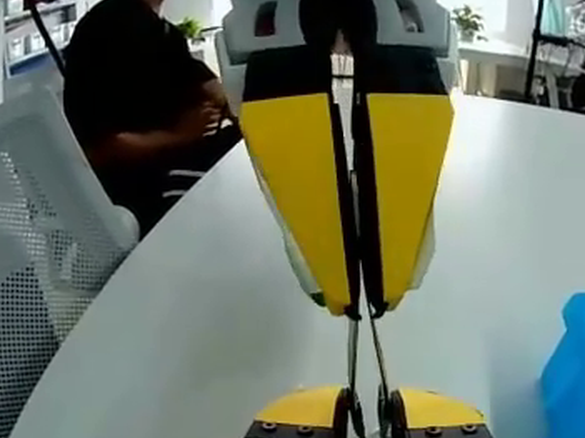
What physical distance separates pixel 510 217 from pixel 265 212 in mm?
204

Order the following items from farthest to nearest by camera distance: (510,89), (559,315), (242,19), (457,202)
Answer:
(510,89) > (457,202) > (559,315) > (242,19)

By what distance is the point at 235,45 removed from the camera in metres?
0.09

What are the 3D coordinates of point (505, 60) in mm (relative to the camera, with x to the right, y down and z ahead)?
(1224, -987, 1681)

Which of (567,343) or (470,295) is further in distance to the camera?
(470,295)

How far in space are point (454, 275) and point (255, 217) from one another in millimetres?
160

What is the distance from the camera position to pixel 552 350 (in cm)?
14.1

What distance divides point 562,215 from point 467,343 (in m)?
0.18

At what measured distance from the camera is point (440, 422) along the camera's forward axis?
0.255 ft

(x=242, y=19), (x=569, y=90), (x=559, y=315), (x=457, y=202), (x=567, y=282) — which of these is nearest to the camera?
(x=242, y=19)

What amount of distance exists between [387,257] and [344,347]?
0.409 feet

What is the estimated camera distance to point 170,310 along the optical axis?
20.7 cm

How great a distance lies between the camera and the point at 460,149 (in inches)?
14.67

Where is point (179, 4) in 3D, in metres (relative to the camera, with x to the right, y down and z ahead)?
(-1.500, -2.523, 3.521)

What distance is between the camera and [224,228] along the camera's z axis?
0.28 meters

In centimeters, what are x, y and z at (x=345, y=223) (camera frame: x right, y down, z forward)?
(1.0, 0.1, 6.6)

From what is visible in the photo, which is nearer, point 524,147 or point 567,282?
point 567,282

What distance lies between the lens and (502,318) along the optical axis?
0.17 metres

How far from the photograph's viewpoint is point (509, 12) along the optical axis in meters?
2.96

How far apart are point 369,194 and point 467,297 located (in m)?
0.16

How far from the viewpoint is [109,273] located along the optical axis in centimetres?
25.7

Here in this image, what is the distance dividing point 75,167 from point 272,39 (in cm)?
22.3

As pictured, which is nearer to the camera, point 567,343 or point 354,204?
point 354,204
